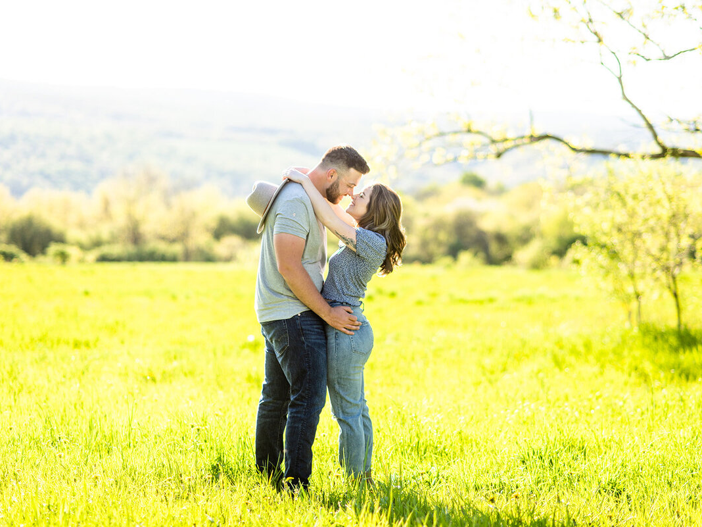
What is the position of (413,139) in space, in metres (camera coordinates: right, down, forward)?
(1.19, -2.38, 10.26)

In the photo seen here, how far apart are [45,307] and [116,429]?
9.86 meters

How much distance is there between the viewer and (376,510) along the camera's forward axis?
3.28 meters

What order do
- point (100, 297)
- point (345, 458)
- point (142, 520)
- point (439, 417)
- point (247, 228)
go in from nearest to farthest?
point (142, 520)
point (345, 458)
point (439, 417)
point (100, 297)
point (247, 228)

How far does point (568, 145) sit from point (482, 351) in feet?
13.3

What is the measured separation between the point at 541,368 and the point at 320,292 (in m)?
6.06

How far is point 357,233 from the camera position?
3918 millimetres

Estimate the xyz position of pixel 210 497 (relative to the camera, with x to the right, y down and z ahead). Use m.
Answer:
(-0.98, 1.63, 3.72)

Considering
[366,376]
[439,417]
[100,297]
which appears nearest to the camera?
[439,417]

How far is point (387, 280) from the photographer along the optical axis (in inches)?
985

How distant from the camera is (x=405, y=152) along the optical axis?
1045cm

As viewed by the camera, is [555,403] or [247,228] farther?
[247,228]

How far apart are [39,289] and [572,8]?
53.8ft

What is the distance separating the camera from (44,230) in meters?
49.5

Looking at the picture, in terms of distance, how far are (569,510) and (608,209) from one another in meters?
8.95

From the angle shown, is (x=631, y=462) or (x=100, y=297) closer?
(x=631, y=462)

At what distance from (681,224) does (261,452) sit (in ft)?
31.8

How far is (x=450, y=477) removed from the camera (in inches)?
174

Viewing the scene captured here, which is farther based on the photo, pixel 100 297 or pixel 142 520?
pixel 100 297

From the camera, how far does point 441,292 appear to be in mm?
20487

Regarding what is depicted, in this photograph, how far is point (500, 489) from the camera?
4.26 metres

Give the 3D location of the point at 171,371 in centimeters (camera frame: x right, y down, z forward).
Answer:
(-280, 168, 830)

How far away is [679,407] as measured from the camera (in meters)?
6.21
